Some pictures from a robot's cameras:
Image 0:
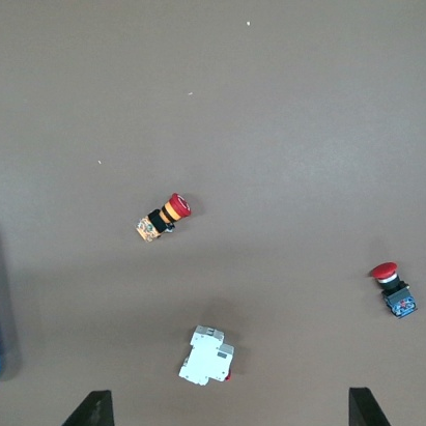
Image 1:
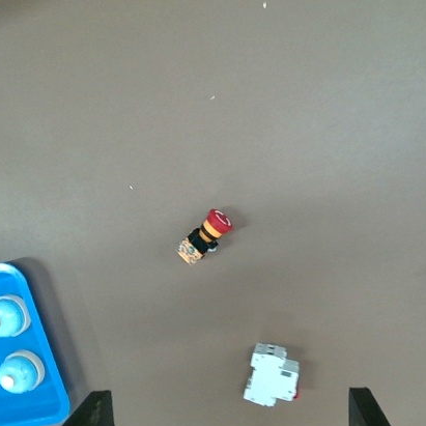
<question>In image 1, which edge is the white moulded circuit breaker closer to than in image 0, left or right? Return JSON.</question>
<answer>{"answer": "right"}</answer>
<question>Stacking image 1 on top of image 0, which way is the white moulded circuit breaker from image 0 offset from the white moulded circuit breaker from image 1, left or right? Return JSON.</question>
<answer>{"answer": "left"}</answer>
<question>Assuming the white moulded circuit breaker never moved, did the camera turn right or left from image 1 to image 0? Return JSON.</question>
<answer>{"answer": "right"}</answer>
